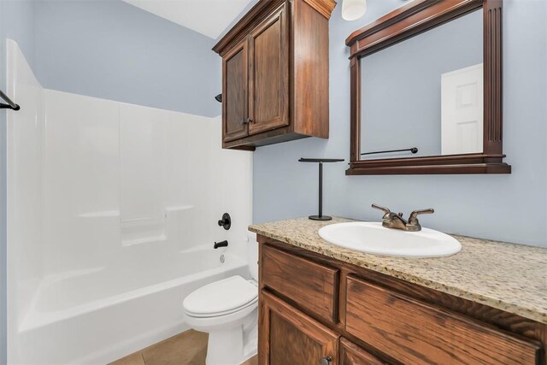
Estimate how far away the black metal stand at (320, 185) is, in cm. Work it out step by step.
Endpoints: (321, 158), (321, 220)
Actual span ≈ 35.0 cm
Span in the image = 220 − 158 = 62 px
Focal length ≈ 230 px
Distance from the camera = focal length × actual span ÷ span in the image = 230 × 35.0 ÷ 62 = 129.8 cm
